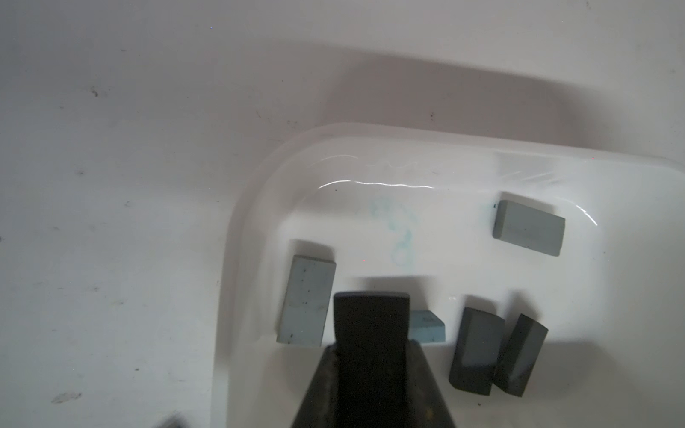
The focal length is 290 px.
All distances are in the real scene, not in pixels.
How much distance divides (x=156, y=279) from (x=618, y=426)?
0.916ft

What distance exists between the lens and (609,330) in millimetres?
194

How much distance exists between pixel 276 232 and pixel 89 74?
0.132m

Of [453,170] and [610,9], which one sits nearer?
[453,170]

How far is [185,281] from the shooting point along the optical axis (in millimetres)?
173

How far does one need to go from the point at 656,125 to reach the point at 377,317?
0.878 feet

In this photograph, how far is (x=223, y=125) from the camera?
173 mm

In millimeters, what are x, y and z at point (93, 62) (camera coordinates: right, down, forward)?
(-138, -80, 167)

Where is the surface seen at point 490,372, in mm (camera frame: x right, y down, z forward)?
(91, 90, 176)

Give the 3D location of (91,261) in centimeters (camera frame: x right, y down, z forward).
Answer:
(-13.4, 2.3, 17.0)

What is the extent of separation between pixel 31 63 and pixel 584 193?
0.335 meters

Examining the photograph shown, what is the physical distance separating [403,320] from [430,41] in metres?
0.171

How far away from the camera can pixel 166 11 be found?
0.557ft

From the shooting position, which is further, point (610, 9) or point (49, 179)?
point (610, 9)

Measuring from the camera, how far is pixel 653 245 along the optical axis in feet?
0.524

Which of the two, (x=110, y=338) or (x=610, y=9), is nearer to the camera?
(x=110, y=338)

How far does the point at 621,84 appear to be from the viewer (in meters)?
0.193

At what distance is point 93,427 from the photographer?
171 mm

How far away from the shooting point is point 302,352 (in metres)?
0.176

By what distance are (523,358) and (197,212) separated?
0.210 metres

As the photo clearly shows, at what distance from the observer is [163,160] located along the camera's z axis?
17.1cm
